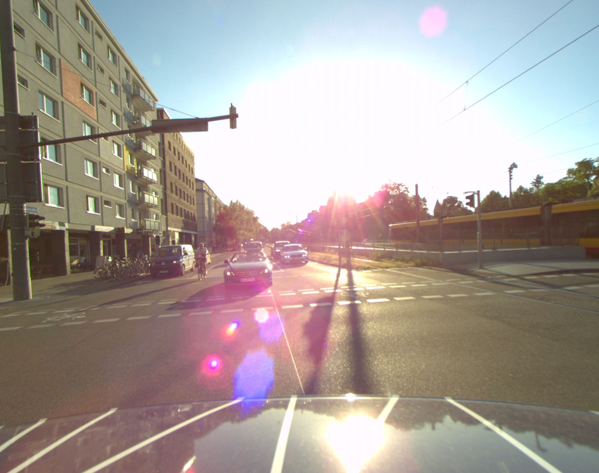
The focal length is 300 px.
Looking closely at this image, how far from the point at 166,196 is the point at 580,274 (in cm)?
4234

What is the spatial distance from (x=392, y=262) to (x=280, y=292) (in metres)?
10.6

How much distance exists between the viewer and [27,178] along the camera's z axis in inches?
440

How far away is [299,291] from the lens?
10.4 metres

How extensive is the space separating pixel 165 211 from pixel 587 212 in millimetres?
42147

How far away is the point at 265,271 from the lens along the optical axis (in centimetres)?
1091

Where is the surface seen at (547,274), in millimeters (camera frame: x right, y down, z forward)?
(8883, 1368, 10919)

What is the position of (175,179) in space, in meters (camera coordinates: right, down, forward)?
(-19.14, -8.70, 45.92)

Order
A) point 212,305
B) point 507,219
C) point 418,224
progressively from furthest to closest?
point 418,224
point 507,219
point 212,305

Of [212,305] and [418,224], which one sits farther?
[418,224]

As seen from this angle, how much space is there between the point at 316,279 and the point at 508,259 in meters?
10.3

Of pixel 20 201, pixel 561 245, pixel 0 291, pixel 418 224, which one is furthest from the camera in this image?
pixel 418 224

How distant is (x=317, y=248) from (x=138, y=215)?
74.9 feet

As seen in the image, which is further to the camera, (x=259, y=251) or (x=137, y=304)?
(x=259, y=251)

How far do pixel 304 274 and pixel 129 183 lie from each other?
2301 cm

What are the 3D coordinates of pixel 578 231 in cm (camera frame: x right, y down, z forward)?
(1504, -23, 1657)

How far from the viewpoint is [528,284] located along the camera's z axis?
9693mm

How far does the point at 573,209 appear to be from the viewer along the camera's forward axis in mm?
17959

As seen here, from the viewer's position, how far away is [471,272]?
1281cm

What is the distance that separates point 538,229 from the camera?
53.2 feet

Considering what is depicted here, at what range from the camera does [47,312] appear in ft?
29.5

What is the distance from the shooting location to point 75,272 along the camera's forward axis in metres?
22.6
